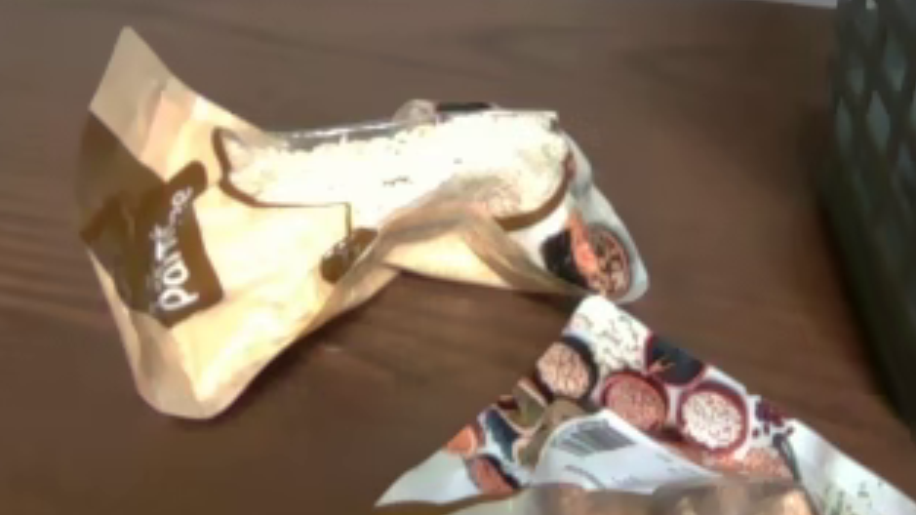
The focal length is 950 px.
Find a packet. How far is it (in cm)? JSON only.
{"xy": [253, 226], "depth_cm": 33.0}
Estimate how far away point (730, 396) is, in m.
0.28
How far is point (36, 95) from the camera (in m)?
0.45
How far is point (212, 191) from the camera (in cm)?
34.2
